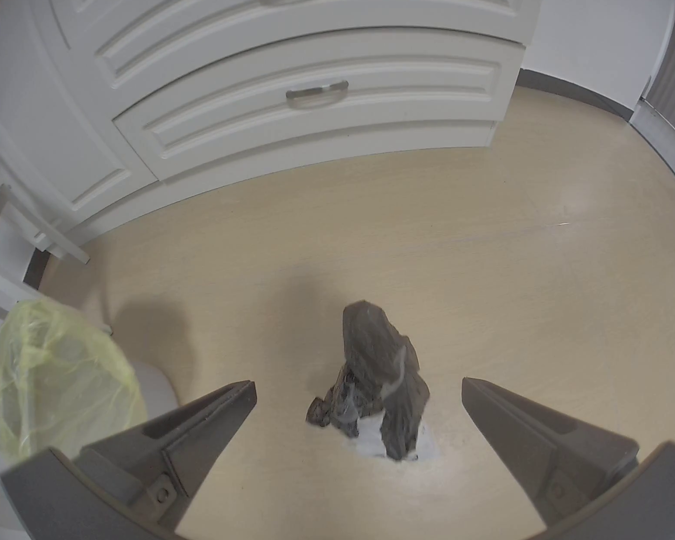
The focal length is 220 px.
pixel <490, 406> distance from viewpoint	6.4 cm
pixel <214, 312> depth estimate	34.9 cm
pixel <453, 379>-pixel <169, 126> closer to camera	Pixel <453, 379>
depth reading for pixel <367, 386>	15.0 cm
